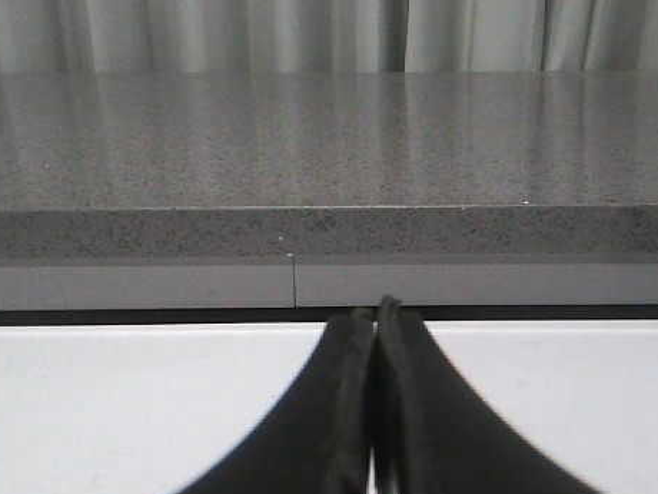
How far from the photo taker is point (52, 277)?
0.56 metres

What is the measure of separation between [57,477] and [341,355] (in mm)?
360

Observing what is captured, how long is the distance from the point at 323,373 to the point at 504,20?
3.351ft

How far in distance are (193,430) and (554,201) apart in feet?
0.97

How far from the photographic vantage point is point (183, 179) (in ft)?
1.93

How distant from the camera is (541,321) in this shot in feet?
1.78

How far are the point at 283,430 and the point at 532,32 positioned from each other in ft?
3.41

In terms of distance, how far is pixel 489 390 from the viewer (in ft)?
1.53

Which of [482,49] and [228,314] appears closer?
[228,314]

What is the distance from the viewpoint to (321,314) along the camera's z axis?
1.864ft

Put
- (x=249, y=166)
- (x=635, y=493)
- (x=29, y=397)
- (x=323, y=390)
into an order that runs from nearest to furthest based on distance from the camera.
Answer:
(x=323, y=390)
(x=635, y=493)
(x=29, y=397)
(x=249, y=166)

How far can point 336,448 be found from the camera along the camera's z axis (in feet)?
0.26

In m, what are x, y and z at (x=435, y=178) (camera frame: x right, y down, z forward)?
(0.088, -0.057, 0.573)

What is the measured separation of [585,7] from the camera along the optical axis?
1007 millimetres

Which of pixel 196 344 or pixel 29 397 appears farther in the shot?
pixel 196 344

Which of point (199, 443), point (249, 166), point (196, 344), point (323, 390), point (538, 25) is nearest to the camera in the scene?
point (323, 390)

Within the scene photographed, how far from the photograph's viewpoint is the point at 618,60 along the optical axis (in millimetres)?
1072

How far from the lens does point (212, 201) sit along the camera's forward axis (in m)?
0.54

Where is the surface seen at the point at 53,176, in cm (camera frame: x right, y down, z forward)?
(-23.2, -6.0, 60.8)

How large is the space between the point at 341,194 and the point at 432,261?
88 mm

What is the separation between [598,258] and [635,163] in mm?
117

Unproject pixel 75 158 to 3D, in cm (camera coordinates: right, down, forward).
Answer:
(-23.2, -8.2, 65.9)

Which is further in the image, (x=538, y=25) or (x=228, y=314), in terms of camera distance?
(x=538, y=25)
